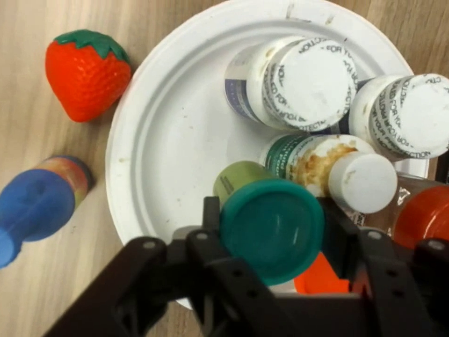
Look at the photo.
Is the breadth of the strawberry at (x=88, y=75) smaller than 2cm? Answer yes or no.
no

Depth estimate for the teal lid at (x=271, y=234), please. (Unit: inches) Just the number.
6.2

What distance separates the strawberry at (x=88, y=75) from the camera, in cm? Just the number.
17.5

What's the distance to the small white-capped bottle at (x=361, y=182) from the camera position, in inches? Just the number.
5.8

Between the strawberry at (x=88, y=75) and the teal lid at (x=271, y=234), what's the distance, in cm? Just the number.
12.1

